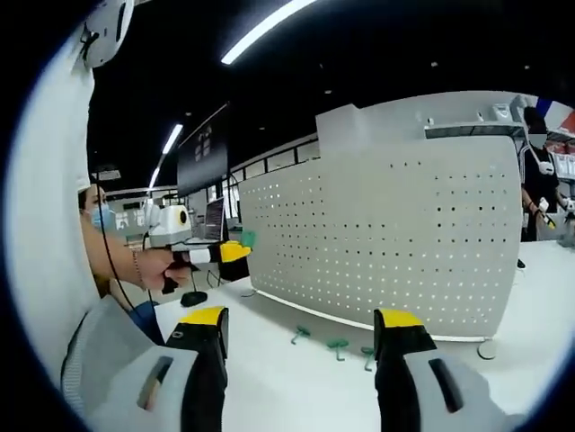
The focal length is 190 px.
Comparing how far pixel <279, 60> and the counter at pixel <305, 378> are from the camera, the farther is pixel <279, 60>.
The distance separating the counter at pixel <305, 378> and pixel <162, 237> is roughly 0.330 metres.
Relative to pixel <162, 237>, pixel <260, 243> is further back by 0.308 metres.
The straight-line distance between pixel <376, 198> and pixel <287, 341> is 0.339 metres.
